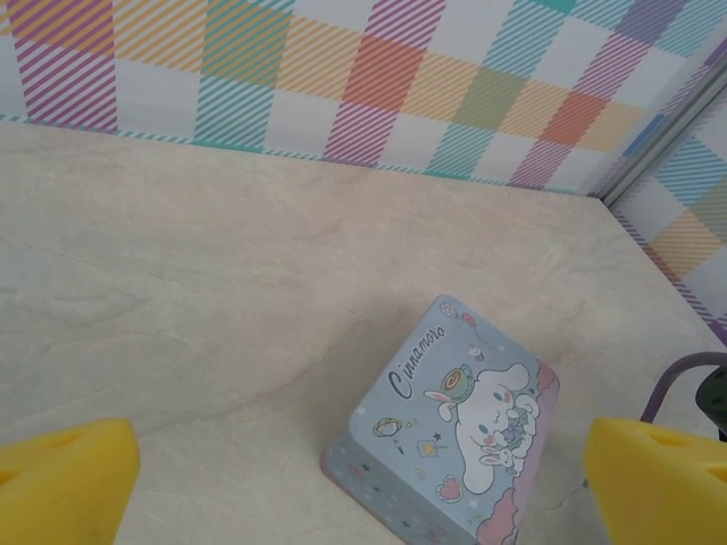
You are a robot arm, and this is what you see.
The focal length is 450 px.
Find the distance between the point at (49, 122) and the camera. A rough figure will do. 50 cm
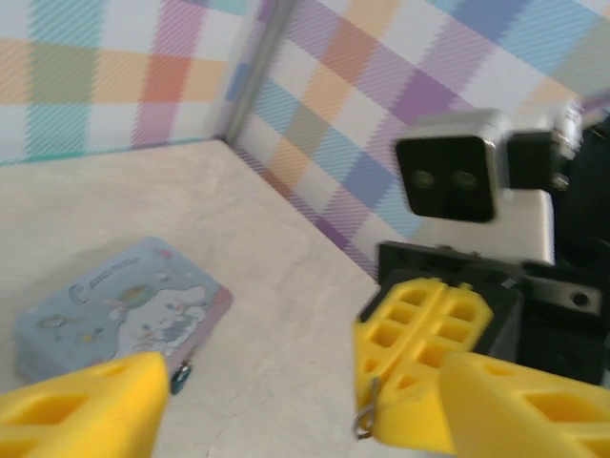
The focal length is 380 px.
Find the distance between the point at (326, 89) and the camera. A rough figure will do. 75 cm
